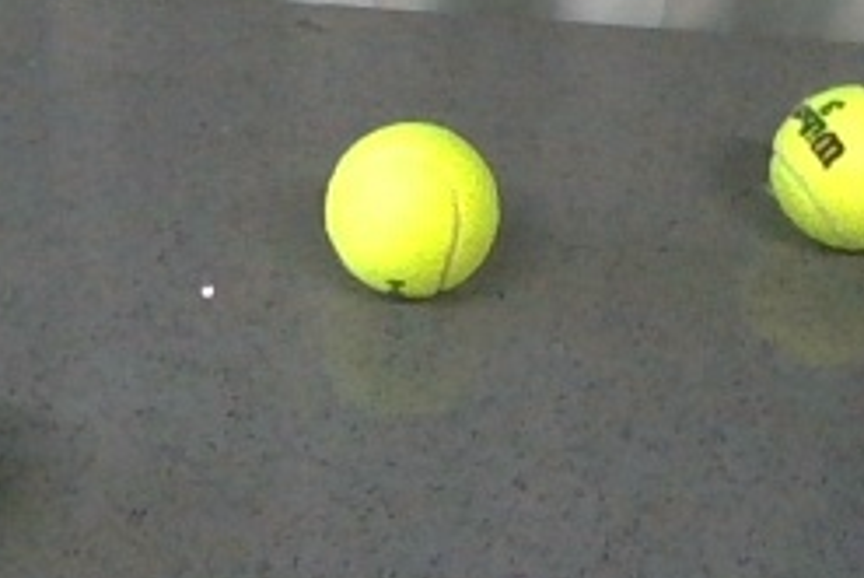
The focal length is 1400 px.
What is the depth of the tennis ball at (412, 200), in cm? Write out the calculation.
True size ≈ 6.6 cm
Edge pixels: (412, 124), (412, 296)
Size in the image = 296 - 124 = 172 px
Distance = focal length × true size / size in the image = 1400 × 6.6 / 172 = 53.7 cm
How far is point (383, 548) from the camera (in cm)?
44.5
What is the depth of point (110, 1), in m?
0.754
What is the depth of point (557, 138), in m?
0.664
